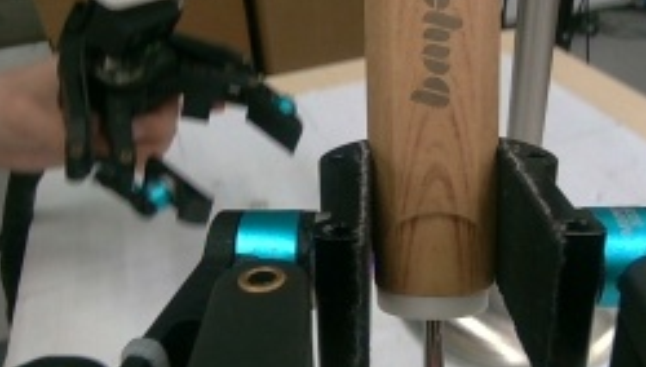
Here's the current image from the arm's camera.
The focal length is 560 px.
Is the wooden handle located at (435, 78) or is the spot at pixel (145, 355) the farther one from the camera?
A: the spot at pixel (145, 355) B: the wooden handle located at (435, 78)
-> B
What is the distance between the camera and the spot at pixel (104, 244)?
A: 43.1 cm B: 81.5 cm C: 22.8 cm
-> A
Tell me which of the spot at pixel (435, 99) and the spot at pixel (213, 14) is more distant from the lens.
A: the spot at pixel (213, 14) B: the spot at pixel (435, 99)
-> A
Give me the direct distance from the wooden handle located at (435, 78) to the spot at pixel (104, 244).
A: 17.6 cm B: 3.7 cm C: 8.0 cm D: 38.7 cm
-> D
What's the distance to the spot at pixel (114, 6) from the camera position?
A: 173.0 cm B: 94.2 cm C: 51.3 cm D: 27.9 cm
-> D
Can you tell how far the spot at pixel (78, 104) is from the camera?
A: 29.4 cm B: 5.2 cm C: 9.3 cm D: 16.6 cm
-> A
